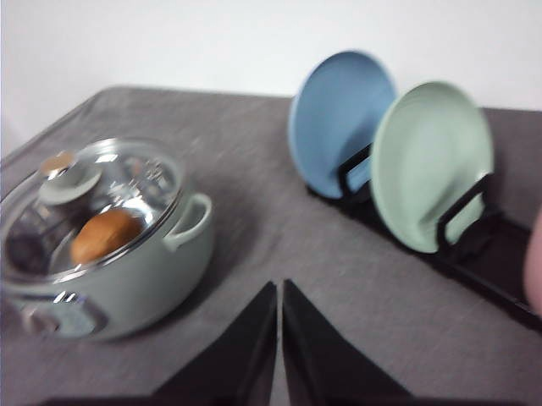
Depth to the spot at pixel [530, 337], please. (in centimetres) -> around 39 centimetres
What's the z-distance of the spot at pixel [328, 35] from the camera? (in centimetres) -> around 72 centimetres
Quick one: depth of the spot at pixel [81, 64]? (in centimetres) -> around 107 centimetres
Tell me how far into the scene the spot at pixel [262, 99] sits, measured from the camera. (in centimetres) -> around 86 centimetres
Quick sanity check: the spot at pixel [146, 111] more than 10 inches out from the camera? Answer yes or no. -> yes
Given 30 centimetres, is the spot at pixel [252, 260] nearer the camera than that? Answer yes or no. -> no
